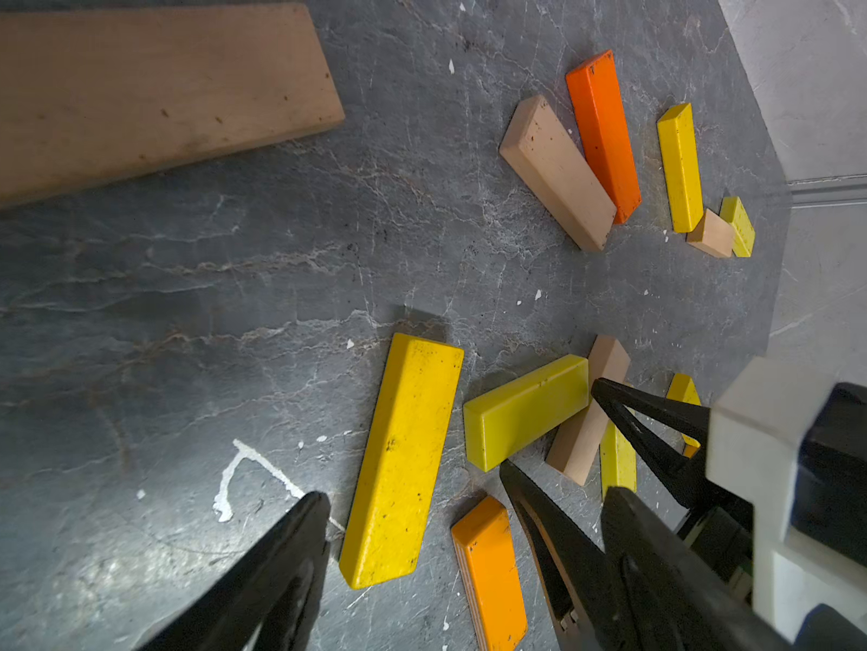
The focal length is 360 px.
Operator check: the orange block near (489, 575) left or right of TCP?
A. right
B. left
A. right
teleop check: sideways distance from claw to the long yellow block near (401, 461)?
A. right 2.5 cm
B. left 2.5 cm
B. left 2.5 cm
Is the fingertip distance to the lime-yellow block near (526, 411) shorter than 14 cm?
A. No
B. Yes
B. Yes
Teleop check: in the wrist view, should I jog up or down to line up with the orange block near (489, 575), and how far?
A. up 10.7 cm
B. down 10.7 cm
B. down 10.7 cm
Estimate depth: the long yellow block near (401, 461).
A. 19.9 cm
B. 14.1 cm
B. 14.1 cm
